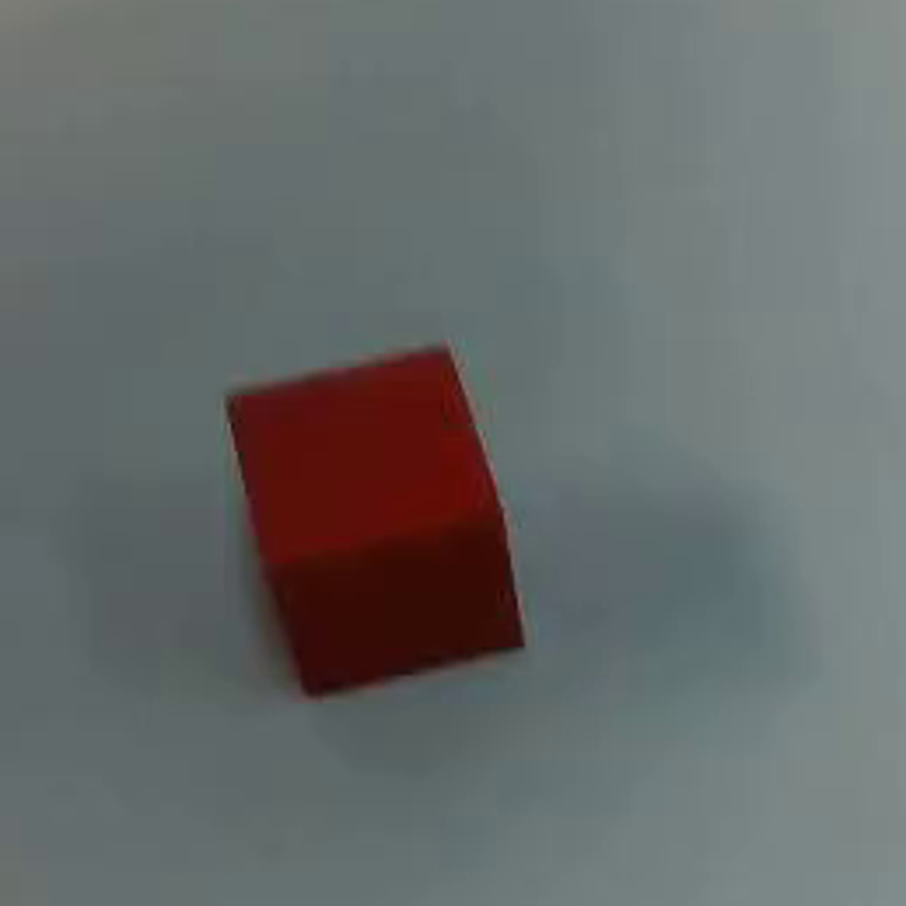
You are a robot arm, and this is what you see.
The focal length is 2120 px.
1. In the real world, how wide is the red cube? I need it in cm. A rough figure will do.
5 cm.
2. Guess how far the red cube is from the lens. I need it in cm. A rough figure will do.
43 cm.
